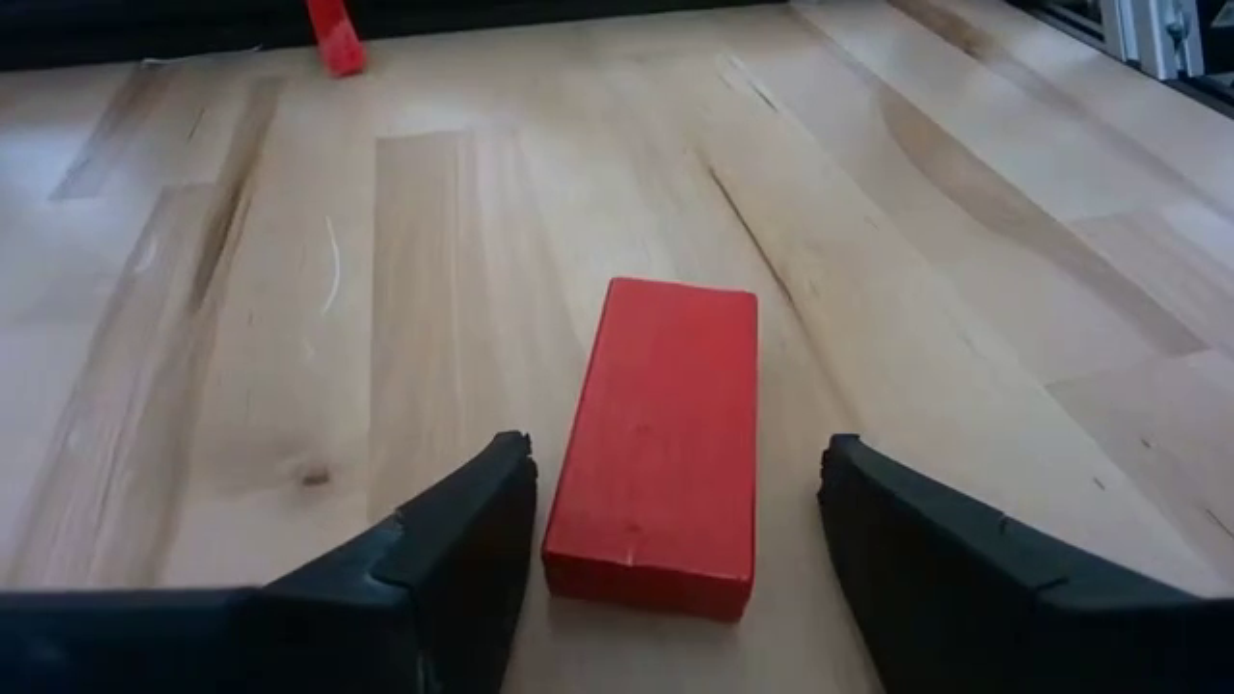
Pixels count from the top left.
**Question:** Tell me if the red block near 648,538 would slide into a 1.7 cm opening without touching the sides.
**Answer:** no

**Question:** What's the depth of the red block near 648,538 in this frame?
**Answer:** It's roughly 8.8 cm from the lens.

